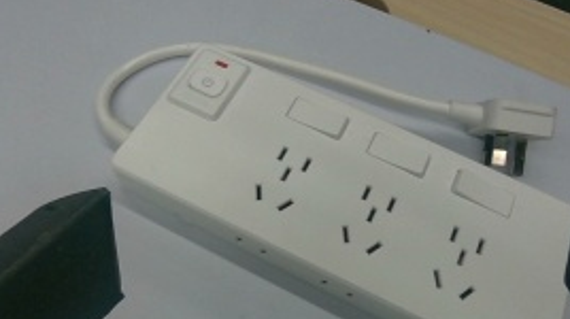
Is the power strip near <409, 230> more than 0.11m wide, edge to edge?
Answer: No.
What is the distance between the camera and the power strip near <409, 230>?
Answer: Approx. 0.209m.
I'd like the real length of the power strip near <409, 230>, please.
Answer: Approx. 0.210m.
